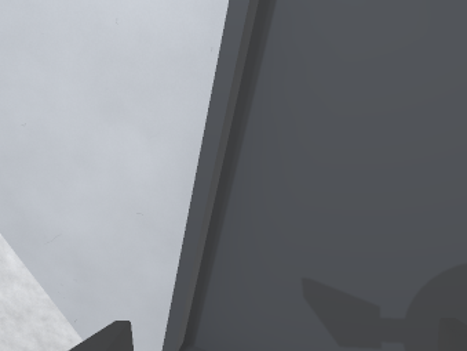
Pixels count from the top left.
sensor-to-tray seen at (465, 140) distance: 0.18 m
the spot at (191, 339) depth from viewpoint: 0.27 m
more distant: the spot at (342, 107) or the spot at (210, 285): The spot at (210, 285)
